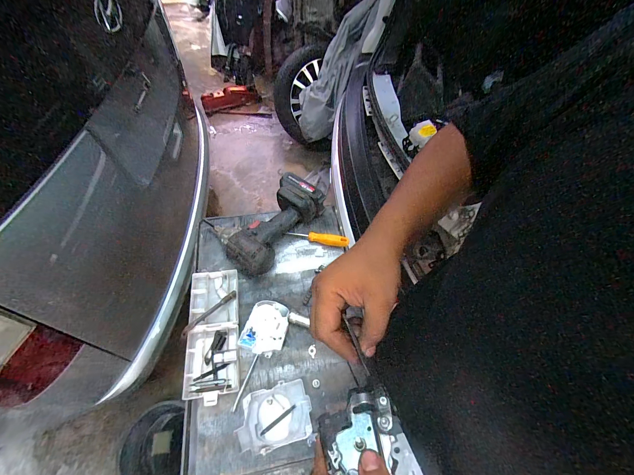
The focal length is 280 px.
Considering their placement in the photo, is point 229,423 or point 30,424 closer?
point 229,423

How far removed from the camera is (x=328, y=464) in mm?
266

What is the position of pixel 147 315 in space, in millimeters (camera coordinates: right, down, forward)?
(-652, 301, 1069)

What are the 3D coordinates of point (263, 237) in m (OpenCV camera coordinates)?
(-0.109, 0.000, 0.562)

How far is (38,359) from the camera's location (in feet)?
1.935

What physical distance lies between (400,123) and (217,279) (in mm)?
1015

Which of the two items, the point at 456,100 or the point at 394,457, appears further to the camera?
the point at 456,100

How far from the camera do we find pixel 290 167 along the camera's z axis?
178.5cm

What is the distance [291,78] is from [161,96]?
0.935 metres

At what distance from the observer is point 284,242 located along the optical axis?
0.615 metres

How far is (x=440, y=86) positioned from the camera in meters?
1.360

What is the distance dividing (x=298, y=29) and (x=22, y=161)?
1.535 meters

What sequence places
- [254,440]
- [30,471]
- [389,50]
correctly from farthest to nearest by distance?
[389,50] → [30,471] → [254,440]

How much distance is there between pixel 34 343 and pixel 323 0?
199.8 cm

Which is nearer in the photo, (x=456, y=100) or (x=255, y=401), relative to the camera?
(x=255, y=401)

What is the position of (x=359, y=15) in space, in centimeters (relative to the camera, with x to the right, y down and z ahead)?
(24.7, -128.2, 160.1)

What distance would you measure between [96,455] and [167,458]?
324 mm

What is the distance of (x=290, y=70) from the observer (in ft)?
5.590

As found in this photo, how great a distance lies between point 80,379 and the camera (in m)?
0.823

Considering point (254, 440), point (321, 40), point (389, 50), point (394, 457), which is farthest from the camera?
point (321, 40)

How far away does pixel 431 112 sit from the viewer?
140.8 cm

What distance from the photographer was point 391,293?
0.919ft

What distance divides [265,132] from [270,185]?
49.4 centimetres
